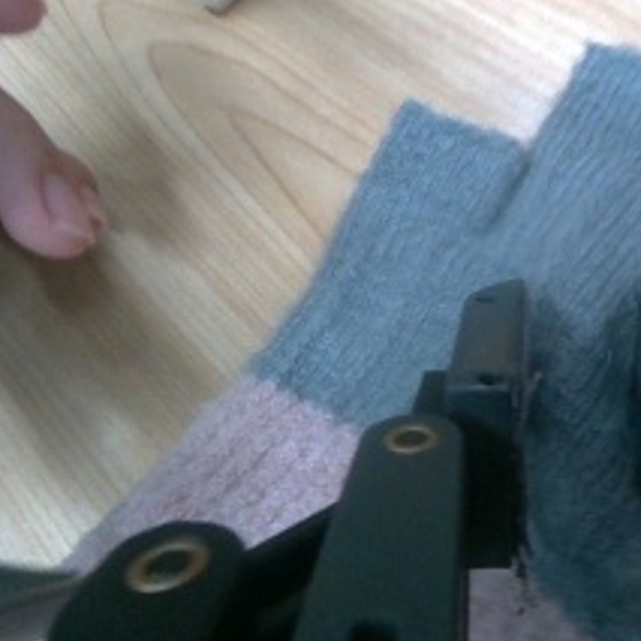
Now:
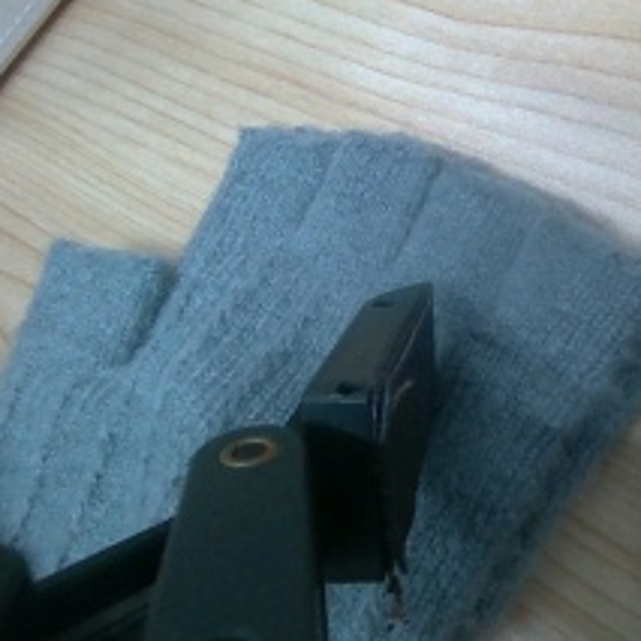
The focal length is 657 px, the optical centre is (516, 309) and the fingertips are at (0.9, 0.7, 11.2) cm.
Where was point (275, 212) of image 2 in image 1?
[631, 124]
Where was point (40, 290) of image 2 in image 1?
[390, 145]
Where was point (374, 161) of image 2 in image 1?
out of view
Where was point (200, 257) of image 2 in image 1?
[554, 151]
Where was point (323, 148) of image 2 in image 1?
out of view
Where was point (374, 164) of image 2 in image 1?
out of view
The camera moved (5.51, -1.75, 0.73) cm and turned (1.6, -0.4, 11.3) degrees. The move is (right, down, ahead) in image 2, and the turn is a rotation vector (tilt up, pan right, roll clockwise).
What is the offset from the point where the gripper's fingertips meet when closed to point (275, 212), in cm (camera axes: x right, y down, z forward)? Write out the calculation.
Same point in image 1: (631, 124)
Lens distortion: small
With the camera's turn undone = (631, 124) rotated by (-1.6, 0.4, -11.3) degrees = (598, 124)
Parallax in x = 598 - 275 = 323 px
Pixels from centre = 598 - 516 = 82 px
Depth = (focal length · move right - pixels from centre · move ahead) / parallax = (657 · 5.51 - 82 · 0.73) / 323 = (3620.07 - 59.86) / 323 = 3560.21 / 323 = 11.0 cm
Right of the camera = (x - centre x) · depth / focal length = (275 - 516) · 11.0 / 657 = -4.0 cm
Down from the camera = (y - centre y) · depth / focal length = (212 - 309) · 11.0 / 657 = -1.6 cm
From the fingertips = (right, down, depth) - fingertips = (-4.0, -1.6, 11.0) - (0.9, 0.7, 11.2) = (-4.9, -2.3, -0.2) cm
Would closing now pinch that exact spot? no
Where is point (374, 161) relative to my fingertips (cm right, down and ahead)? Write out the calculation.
Same point in image 1: out of view, so can't triangulate
Depth by eye ≈ 11.5 cm
Right of the camera = (x - centre x) · depth / focal length = (374 - 516) · 11.5 / 657 = -2.5 cm
Down from the camera = (y - centre y) · depth / focal length = (161 - 309) · 11.5 / 657 = -2.6 cm
From the fingertips = (right, down, depth) - fingertips = (-2.5, -2.6, 11.5) - (0.9, 0.7, 11.2) = (-3.4, -3.3, 0.3) cm
Would closing now pinch that exact spot? no
